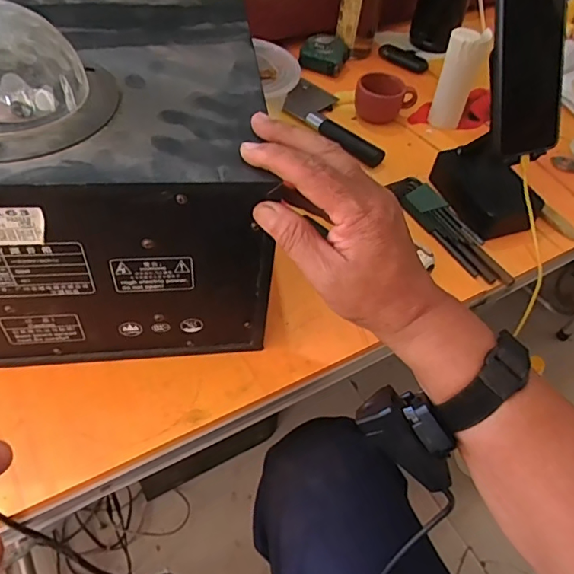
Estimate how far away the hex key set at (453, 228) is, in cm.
56.3
